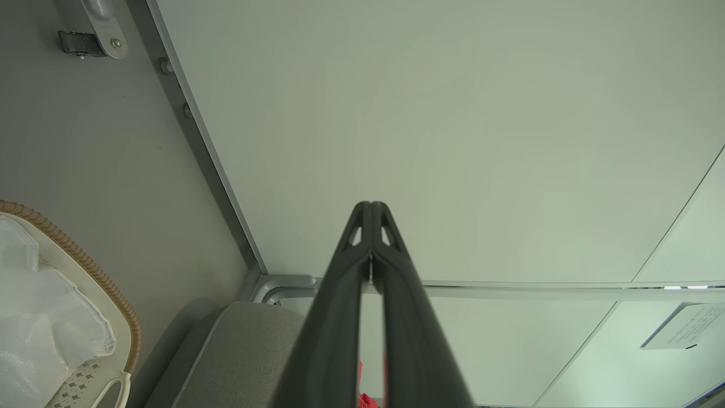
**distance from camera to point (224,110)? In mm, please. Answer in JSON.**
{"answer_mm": 593}

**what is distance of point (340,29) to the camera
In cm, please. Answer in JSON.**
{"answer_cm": 48.5}

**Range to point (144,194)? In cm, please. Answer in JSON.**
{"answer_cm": 54.3}

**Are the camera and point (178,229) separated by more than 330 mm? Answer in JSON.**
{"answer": true}

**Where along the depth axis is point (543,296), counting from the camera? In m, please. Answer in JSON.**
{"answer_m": 0.798}

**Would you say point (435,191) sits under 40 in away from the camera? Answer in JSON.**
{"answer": true}

